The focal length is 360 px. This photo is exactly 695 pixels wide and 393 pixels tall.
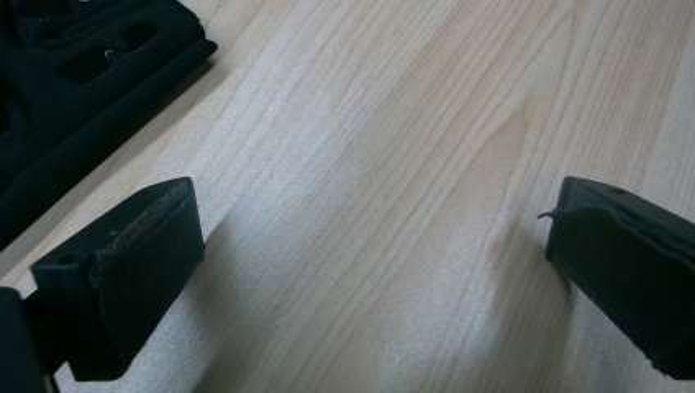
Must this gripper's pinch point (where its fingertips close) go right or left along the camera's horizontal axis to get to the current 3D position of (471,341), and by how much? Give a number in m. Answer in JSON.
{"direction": "right", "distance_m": 0.021}

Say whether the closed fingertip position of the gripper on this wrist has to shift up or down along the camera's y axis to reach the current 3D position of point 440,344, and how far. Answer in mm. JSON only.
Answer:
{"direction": "down", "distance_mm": 30}

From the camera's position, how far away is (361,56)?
0.122 m

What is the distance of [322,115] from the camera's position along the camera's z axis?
0.370ft

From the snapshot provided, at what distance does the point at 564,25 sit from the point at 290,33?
0.100 meters

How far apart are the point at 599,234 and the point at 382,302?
5.0cm

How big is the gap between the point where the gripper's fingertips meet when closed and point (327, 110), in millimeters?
38

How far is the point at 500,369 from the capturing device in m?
0.086

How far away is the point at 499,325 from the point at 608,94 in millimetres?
87

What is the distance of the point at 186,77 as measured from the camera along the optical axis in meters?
0.119

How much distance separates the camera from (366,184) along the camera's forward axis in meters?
0.104

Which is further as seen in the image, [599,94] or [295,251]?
[599,94]

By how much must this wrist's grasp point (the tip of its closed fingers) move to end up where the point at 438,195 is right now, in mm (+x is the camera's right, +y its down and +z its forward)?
(16, -7, -10)

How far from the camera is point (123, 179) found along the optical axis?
0.342ft

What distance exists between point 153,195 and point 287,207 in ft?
0.119

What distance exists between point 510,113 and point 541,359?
2.84 inches

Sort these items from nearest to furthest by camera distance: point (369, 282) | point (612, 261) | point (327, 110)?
point (612, 261), point (369, 282), point (327, 110)

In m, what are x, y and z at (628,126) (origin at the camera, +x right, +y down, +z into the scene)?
(0.090, -0.022, 0.112)

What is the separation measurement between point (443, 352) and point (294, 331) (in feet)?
0.122

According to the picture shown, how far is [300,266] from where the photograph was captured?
0.311 feet

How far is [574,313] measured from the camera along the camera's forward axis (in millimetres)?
91

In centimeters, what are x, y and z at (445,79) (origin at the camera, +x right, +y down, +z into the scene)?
(3.3, -3.9, 11.9)

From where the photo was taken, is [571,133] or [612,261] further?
[571,133]

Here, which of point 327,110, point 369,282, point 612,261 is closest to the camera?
point 612,261

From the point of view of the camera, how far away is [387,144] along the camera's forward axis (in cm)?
10.9

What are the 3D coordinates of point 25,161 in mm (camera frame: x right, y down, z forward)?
(-89, -10, 98)

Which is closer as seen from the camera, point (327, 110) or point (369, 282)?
point (369, 282)
